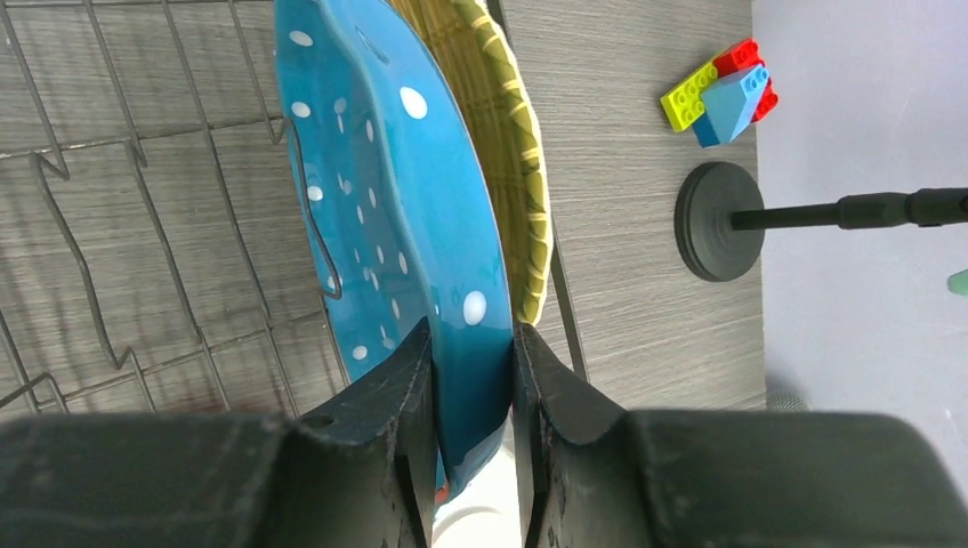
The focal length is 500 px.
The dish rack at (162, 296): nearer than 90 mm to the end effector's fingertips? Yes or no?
No

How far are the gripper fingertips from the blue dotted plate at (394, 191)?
Roughly 56 mm

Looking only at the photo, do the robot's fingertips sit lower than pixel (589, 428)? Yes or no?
No

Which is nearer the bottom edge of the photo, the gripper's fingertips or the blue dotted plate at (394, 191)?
The gripper's fingertips

